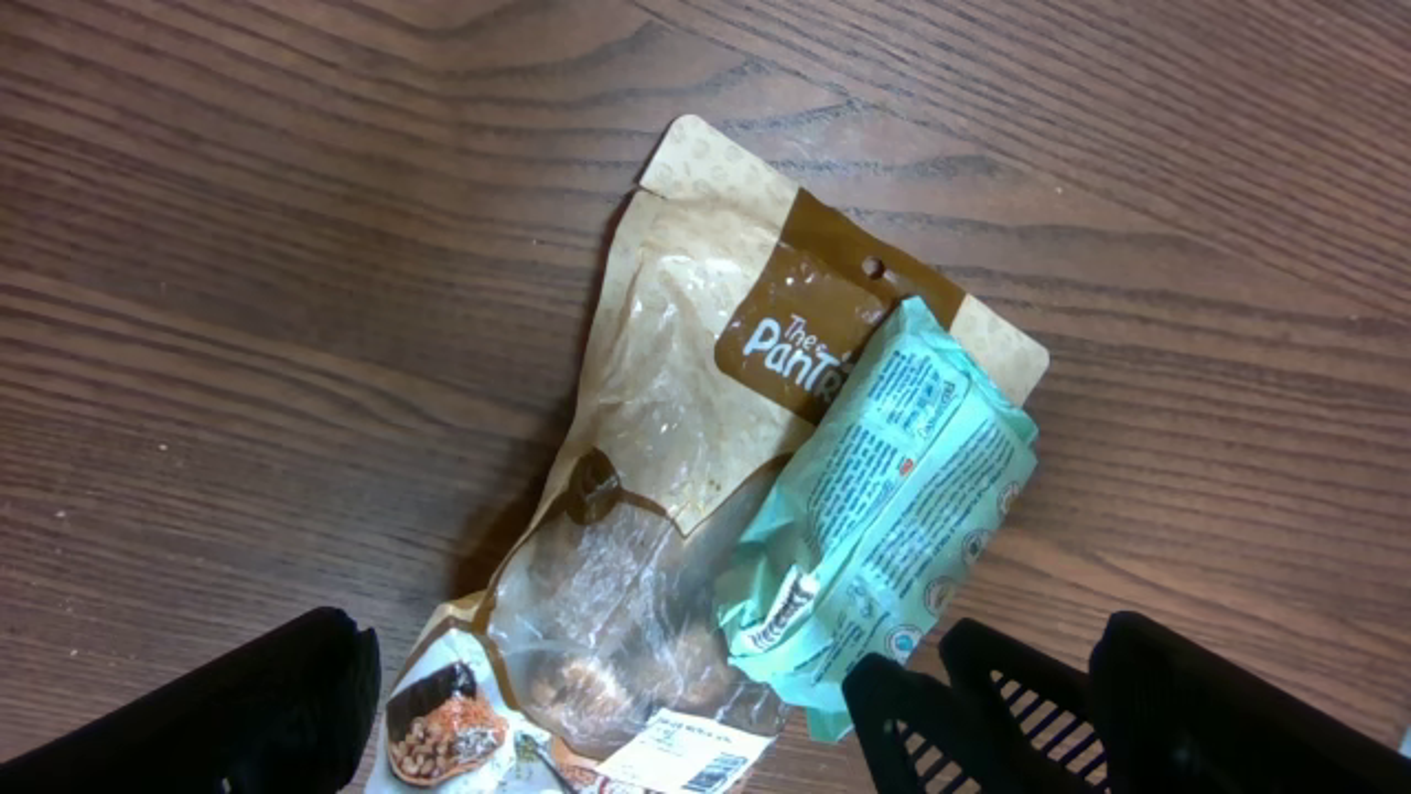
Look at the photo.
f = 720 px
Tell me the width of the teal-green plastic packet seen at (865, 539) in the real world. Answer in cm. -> 7 cm
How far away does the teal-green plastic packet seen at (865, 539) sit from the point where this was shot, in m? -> 0.21 m
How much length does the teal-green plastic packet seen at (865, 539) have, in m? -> 0.12 m
